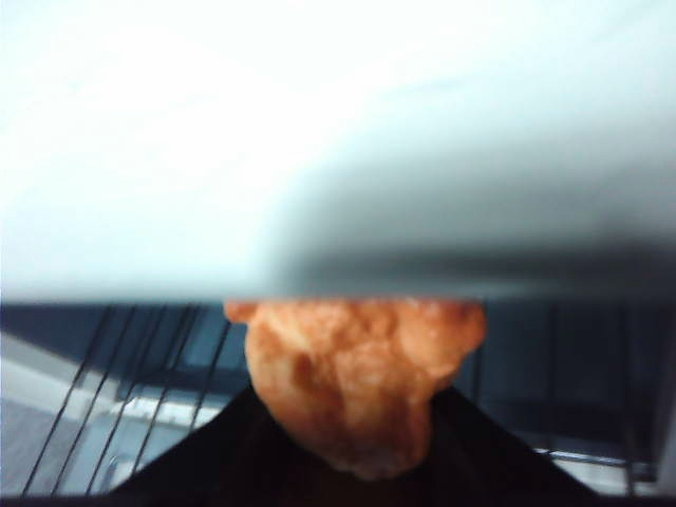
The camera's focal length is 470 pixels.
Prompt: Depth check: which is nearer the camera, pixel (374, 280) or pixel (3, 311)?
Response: pixel (374, 280)

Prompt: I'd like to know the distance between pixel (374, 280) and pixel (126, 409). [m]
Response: 0.264

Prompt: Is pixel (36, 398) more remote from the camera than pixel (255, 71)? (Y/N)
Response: Y

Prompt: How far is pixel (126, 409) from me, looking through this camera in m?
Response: 0.275

